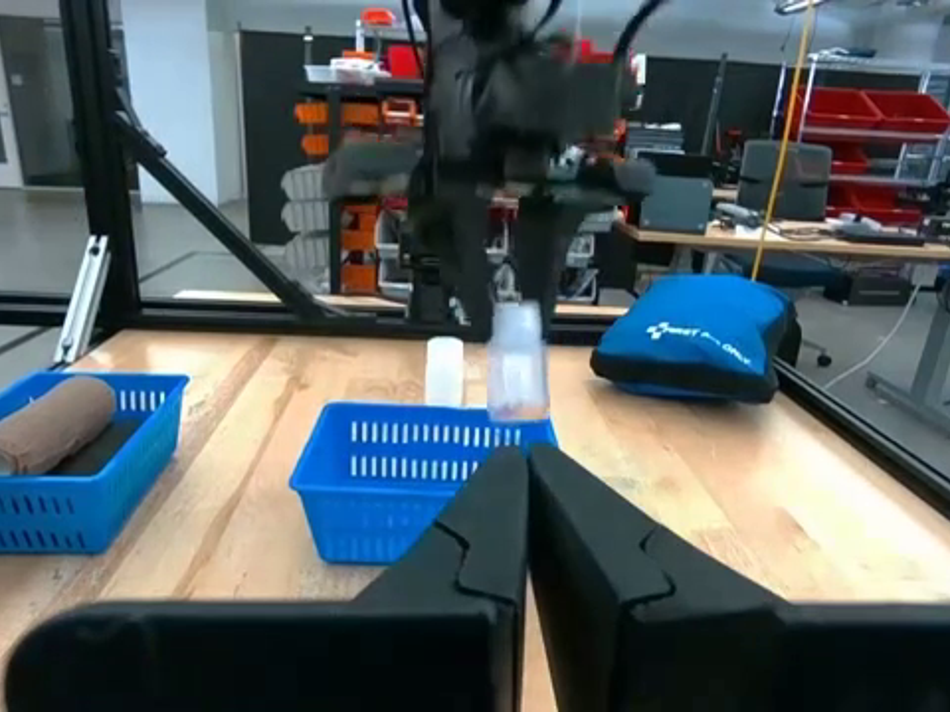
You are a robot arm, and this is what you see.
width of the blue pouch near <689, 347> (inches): 6.6
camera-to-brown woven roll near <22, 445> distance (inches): 13.4
